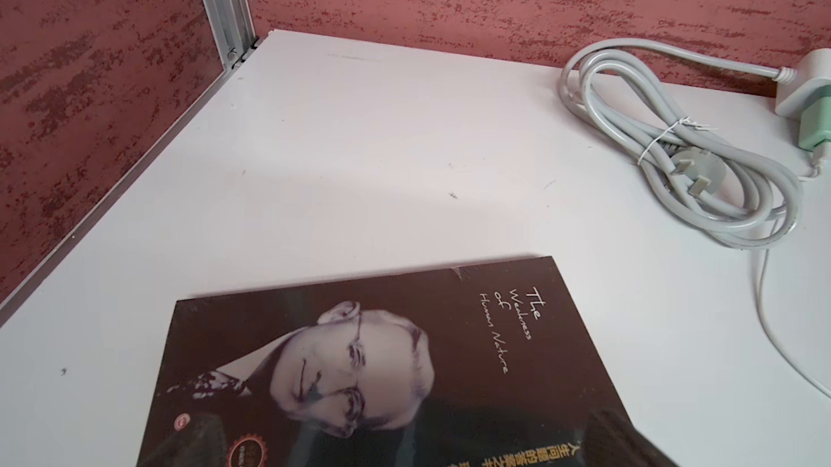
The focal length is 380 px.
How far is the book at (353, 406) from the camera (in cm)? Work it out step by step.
Actual span ~ 21.3 cm
Edge pixels: (150, 406), (622, 406)
Span in the image = 622 - 150 = 472 px
Distance from the camera = focal length * actual span / span in the image = 380 * 21.3 / 472 = 17.1 cm
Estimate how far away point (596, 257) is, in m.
0.245
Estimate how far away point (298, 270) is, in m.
0.231
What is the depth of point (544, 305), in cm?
20.8
